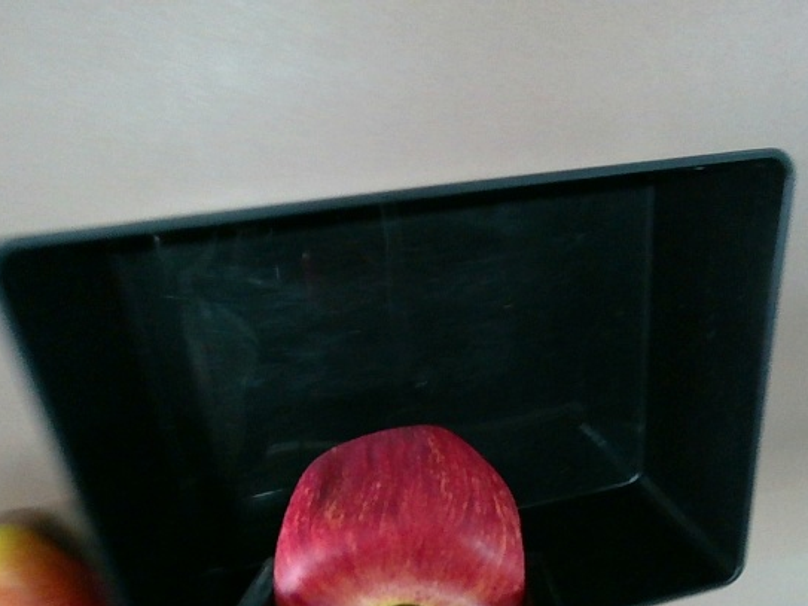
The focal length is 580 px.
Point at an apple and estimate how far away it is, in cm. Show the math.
Pixel: (401, 559)
Edge pixels: (274, 572), (522, 567)
Apparent span = sqrt((522 - 274)**2 + (572 - 567)**2) = 248 px
Physical span ~ 5.6 cm
Distance from the camera = focal length * physical span / apparent span = 580 * 5.6 / 248 = 13.1 cm
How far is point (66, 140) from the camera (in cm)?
27.0
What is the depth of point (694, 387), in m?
0.342
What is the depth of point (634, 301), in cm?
36.8
